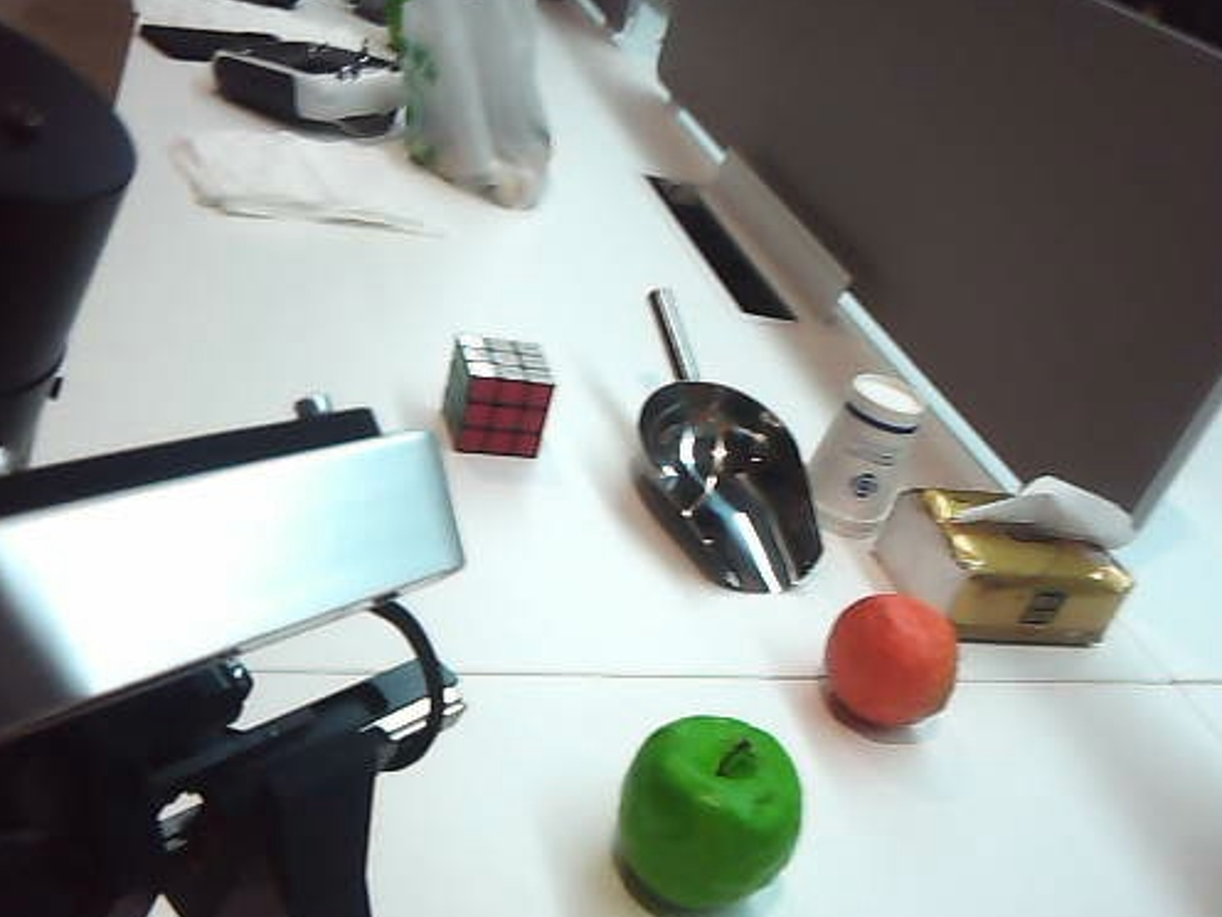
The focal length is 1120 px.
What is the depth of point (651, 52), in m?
1.939
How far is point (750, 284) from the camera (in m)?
1.155
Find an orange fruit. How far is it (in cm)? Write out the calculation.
Pixel: (893, 642)
Edges: (826, 660), (957, 660)
Size in pixels = 957 − 826 = 131 px
Physical size ≈ 7.0 cm
Distance from the camera = focal length × physical size / size in pixels = 1120 × 7.0 / 131 = 59.8 cm
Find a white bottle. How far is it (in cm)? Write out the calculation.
Pixel: (853, 474)
Edges: (835, 532), (888, 376)
Size in pixels = √((888 − 835)² + (532 − 376)²) = 165 px
Physical size ≈ 11.6 cm
Distance from the camera = focal length × physical size / size in pixels = 1120 × 11.6 / 165 = 78.7 cm
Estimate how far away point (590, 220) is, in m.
1.182
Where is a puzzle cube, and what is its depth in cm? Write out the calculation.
Pixel: (498, 380)
Edges: (491, 452), (505, 340)
Size in pixels = √((505 − 491)² + (452 − 340)²) = 113 px
Physical size ≈ 7.5 cm
Distance from the camera = focal length × physical size / size in pixels = 1120 × 7.5 / 113 = 74.3 cm
